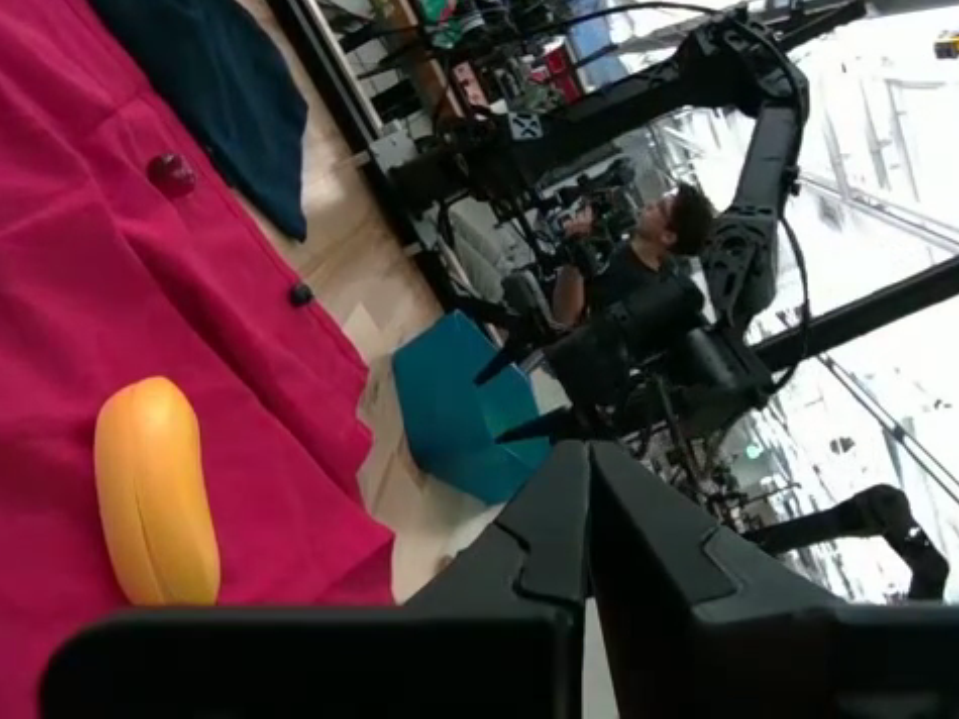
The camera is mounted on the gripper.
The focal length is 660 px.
1. How much reach is still needed along the approach axis to get level with the red cloth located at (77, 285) in cm? Round it. Don't use digits.
fifteen centimetres
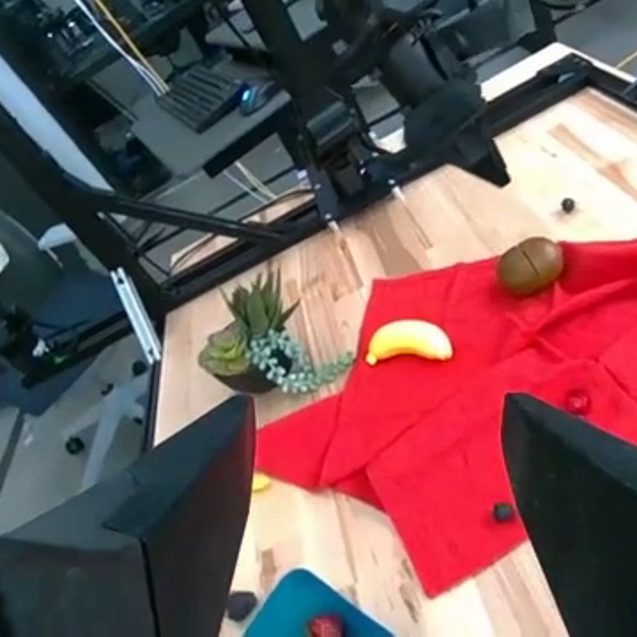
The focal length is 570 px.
2. How much reach is still needed along the approach axis to get level with the blue tray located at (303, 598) in cm? Round it. Don't use digits.
twenty-three centimetres
